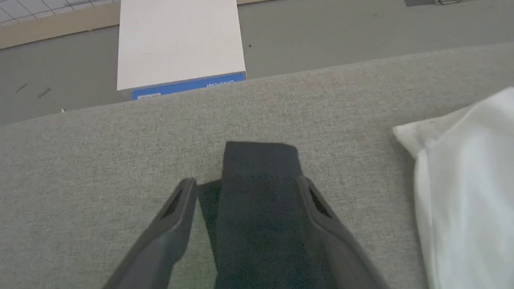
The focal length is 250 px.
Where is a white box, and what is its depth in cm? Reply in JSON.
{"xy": [178, 39], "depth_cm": 43.8}
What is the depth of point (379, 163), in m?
0.132
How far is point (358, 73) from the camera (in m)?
0.158
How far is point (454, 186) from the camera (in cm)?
11.2
